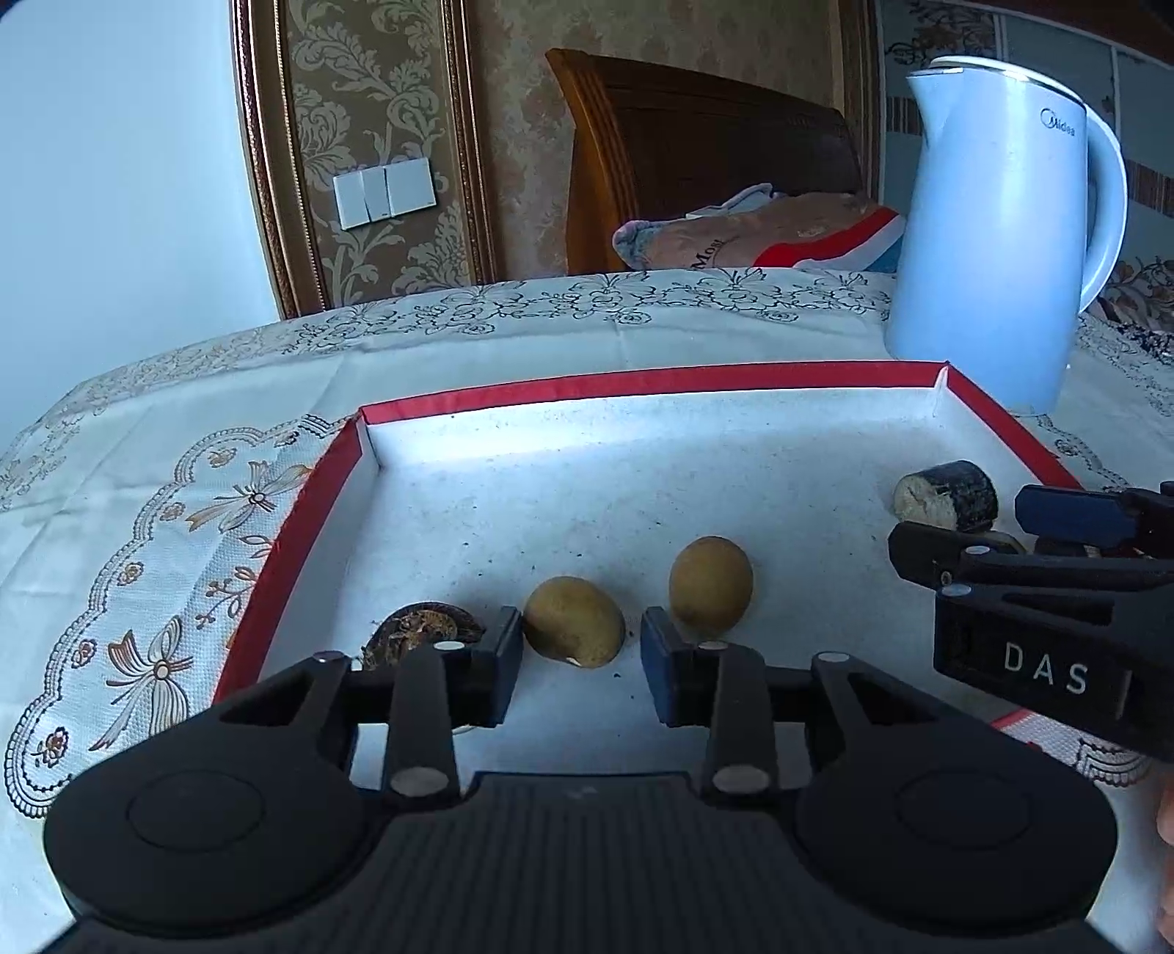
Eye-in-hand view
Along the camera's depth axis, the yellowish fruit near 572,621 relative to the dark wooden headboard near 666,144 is closer.
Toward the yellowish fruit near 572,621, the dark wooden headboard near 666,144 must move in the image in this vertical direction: down.
